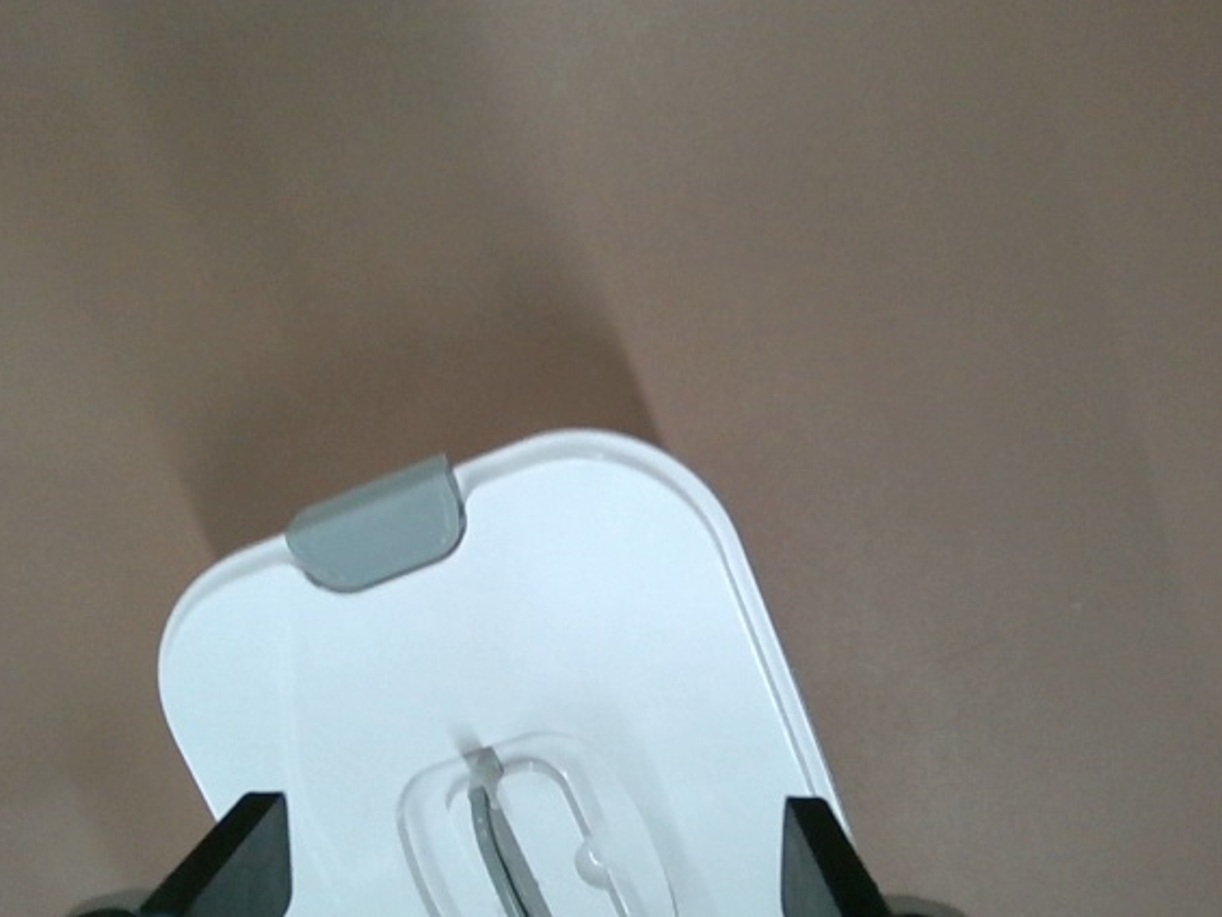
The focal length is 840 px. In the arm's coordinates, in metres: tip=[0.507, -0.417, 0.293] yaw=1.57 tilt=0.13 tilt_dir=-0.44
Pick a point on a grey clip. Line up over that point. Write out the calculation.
Grey clip: pixel (381, 524)
Spot straight below the gripper: (581, 616)
Gap right in the image ≈ -0.067 m
Gap up in the image ≈ 0.036 m
Image right, in the arm's axes = (cos(yaw), sin(yaw)) = (cos(1.57), sin(1.57)) = (0.001, 1.000)
Image up, in the arm's axes = (-sin(yaw), cos(yaw)) = (-1.000, 0.001)
Move = gap right · image right + gap up · image up = -0.067 · (0.001, 1.000) + 0.036 · (-1.000, 0.001) = (-0.036, -0.067) m
Goal = tip + move = (0.507, -0.417) + (-0.036, -0.067) = (0.471, -0.484) m
Length of the move = √((-0.036)² + (-0.067)²) = 0.076 m
Already lined up (within 0.02 m)? 0.076 ≥ 0.02, so no
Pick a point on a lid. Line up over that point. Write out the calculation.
Lid: pixel (539, 623)
Spot straight below the gripper: (581, 616)
Gap right in the image ≈ -0.015 m
Gap up in the image ≈ -0.002 m
Image right, in the arm's axes = (cos(yaw), sin(yaw)) = (cos(1.57), sin(1.57)) = (0.001, 1.000)
Image up, in the arm's axes = (-sin(yaw), cos(yaw)) = (-1.000, 0.001)
Move = gap right · image right + gap up · image up = -0.015 · (0.001, 1.000) + (-0.002) · (-1.000, 0.001) = (0.002, -0.015) m
Goal = tip + move = (0.507, -0.417) + (0.002, -0.015) = (0.509, -0.432) m
Length of the move = √(0.002² + (-0.015)²) = 0.015 m
Already lined up (within 0.02 m)? 0.015 < 0.02, so yes
